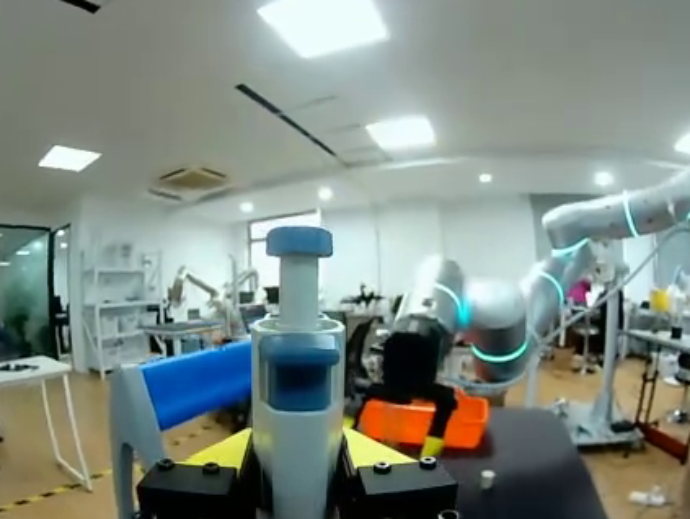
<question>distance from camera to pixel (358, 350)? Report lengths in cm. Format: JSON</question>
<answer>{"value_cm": 185.4}</answer>
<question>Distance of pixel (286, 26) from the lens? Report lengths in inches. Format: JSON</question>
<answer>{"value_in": 65.7}</answer>
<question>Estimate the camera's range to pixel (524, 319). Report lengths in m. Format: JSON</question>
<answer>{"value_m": 0.479}</answer>
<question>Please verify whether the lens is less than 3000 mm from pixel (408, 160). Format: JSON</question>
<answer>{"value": false}</answer>
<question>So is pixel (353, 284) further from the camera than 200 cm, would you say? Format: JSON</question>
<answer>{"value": true}</answer>
